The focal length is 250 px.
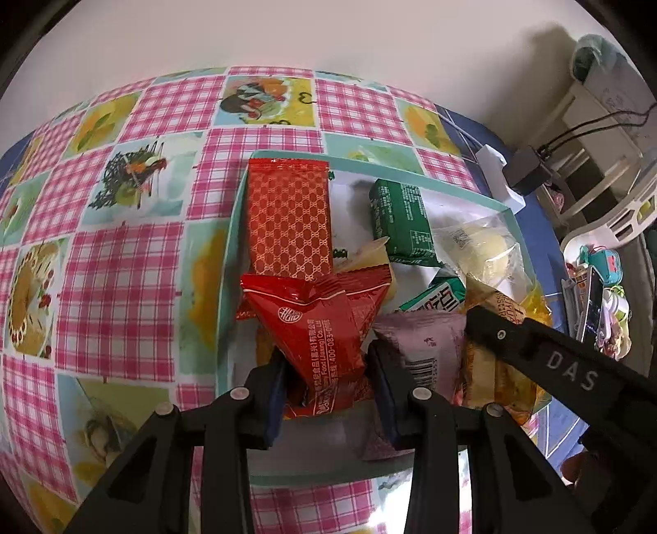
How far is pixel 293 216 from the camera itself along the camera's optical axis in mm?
157

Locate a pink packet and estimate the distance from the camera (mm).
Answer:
[426,337], 113 mm

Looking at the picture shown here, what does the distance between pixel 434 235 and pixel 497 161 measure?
0.737ft

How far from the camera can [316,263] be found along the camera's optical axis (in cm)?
14.9

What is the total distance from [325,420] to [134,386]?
13.4cm

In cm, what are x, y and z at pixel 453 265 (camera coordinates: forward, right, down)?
(19.7, 10.8, -1.4)

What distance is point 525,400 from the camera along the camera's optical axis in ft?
0.31

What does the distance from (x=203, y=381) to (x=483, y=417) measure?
0.15 metres

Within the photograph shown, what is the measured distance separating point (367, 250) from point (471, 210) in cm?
18.1

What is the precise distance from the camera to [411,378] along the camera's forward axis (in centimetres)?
8.6

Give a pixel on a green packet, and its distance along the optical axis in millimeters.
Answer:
(400, 221), 185 millimeters

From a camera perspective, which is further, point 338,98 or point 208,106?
point 338,98

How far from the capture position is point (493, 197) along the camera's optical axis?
291mm

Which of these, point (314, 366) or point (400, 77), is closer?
point (314, 366)

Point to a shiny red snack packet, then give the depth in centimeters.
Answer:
(324, 333), 10.1 centimeters

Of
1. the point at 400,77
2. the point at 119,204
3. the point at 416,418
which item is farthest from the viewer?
the point at 400,77

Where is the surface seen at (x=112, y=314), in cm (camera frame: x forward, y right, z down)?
(13.6, -15.9, 2.4)

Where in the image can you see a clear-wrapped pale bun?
[484,246]

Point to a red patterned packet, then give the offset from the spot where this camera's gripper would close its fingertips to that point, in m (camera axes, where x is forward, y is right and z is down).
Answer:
(290, 218), offset (0.025, -0.023, -0.075)

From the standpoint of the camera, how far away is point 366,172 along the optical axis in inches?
8.20

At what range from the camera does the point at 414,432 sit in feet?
0.21

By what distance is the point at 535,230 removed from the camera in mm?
302
